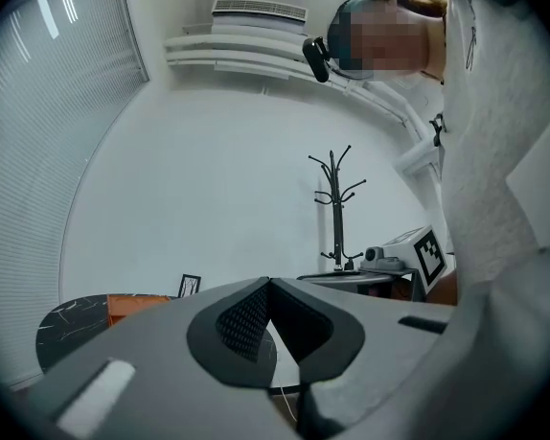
Query: The spot at (x=293, y=174) from the spot at (x=165, y=201), distance? Measure in cm. A rough figure will do.
Result: 96 centimetres
Query: Determine whether the spot at (x=246, y=222) is positioned farther from the camera than the spot at (x=228, y=127).
Result: no
Query: Is the spot at (x=293, y=174) or is the spot at (x=291, y=83) the farther one from the camera?
Result: the spot at (x=291, y=83)
Query: Say which is nearer to the lens: the spot at (x=260, y=193) or the spot at (x=257, y=100).
Result: the spot at (x=260, y=193)
Query: How far off is the spot at (x=260, y=193) from the spot at (x=257, y=100)? Measure in cm. A rough figure will do.
Result: 110 centimetres
Query: Tell me how far into the scene the spot at (x=165, y=201) sits, measured from the camera. Measure in cm. A rough figure will do.
Result: 85 centimetres
